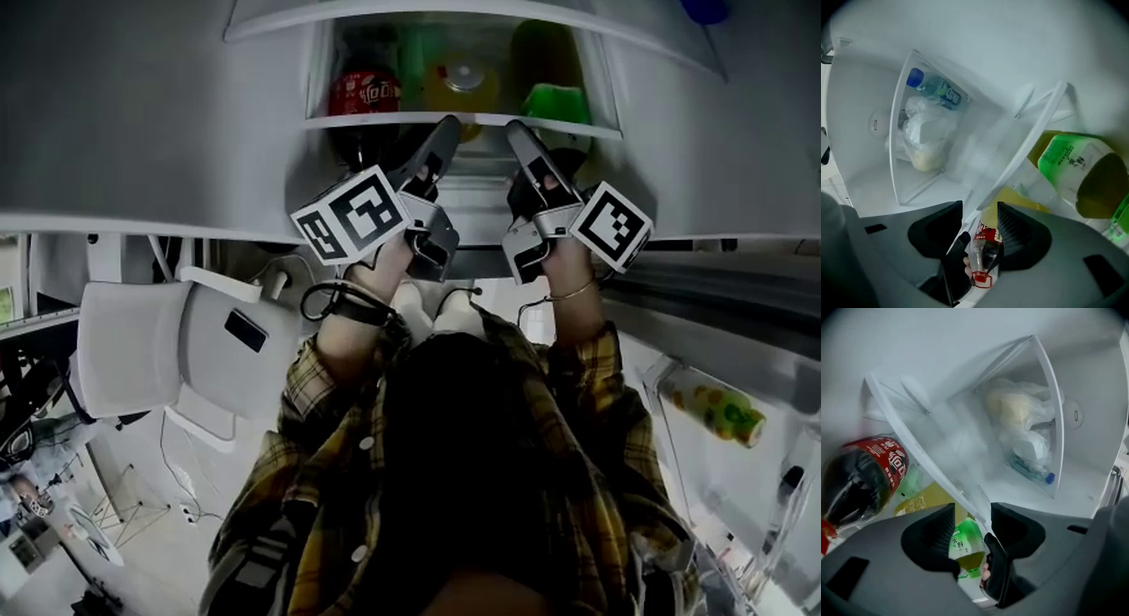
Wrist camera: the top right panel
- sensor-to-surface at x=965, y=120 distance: 341 mm.
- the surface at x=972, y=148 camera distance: 378 mm.
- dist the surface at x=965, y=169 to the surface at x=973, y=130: 189 mm.
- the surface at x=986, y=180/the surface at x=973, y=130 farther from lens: The surface at x=986, y=180.
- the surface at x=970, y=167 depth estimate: 416 mm.
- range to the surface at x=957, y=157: 413 mm.
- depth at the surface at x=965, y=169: 427 mm.
